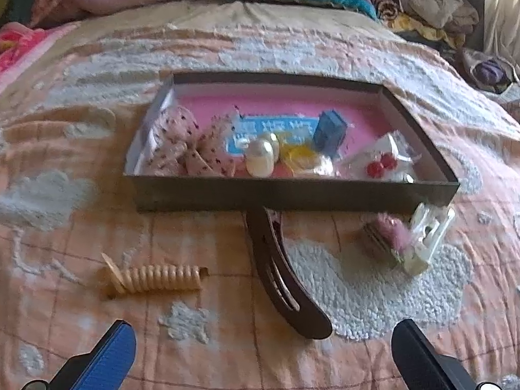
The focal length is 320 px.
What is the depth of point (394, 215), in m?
0.282
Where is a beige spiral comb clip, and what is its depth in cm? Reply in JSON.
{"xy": [149, 278], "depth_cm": 21.0}
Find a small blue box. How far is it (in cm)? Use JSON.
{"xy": [329, 129], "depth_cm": 29.6}
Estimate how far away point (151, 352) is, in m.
0.192
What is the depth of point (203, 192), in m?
0.246
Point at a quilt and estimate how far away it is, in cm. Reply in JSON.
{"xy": [211, 389], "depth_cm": 18.2}
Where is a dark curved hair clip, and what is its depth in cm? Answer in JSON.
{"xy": [288, 286], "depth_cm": 20.8}
